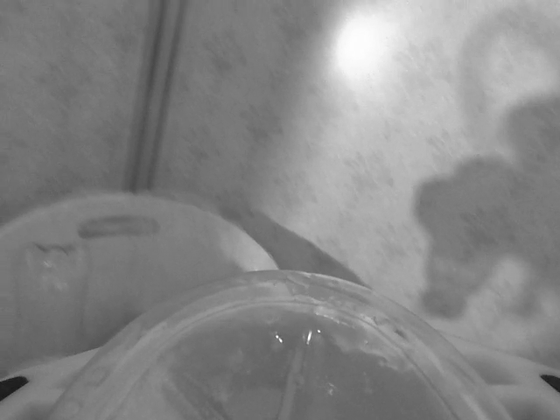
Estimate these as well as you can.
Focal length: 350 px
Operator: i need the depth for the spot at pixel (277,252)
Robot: about 0.484 metres
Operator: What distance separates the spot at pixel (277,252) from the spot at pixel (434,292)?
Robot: about 0.207 metres
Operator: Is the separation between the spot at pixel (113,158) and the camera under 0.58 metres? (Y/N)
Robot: Y
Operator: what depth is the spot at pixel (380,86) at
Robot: about 0.366 metres
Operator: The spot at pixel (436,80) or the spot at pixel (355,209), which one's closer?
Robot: the spot at pixel (436,80)
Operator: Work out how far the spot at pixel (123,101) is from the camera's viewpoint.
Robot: about 0.422 metres
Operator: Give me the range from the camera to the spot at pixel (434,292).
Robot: about 0.422 metres
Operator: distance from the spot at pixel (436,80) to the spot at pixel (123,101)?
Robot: about 0.358 metres
